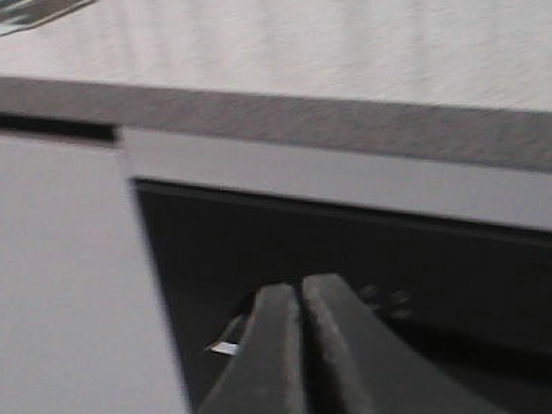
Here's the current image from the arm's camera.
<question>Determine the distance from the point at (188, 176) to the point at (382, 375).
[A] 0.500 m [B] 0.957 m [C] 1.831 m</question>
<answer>[A]</answer>
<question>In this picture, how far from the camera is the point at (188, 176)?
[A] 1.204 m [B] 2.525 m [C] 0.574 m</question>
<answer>[C]</answer>
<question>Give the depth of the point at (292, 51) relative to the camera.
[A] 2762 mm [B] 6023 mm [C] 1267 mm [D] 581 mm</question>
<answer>[D]</answer>
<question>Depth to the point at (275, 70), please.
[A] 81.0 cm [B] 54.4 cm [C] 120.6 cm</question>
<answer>[B]</answer>
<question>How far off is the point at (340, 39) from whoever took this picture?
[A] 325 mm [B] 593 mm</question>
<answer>[B]</answer>
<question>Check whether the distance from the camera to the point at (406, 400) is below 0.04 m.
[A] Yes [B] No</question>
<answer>[B]</answer>
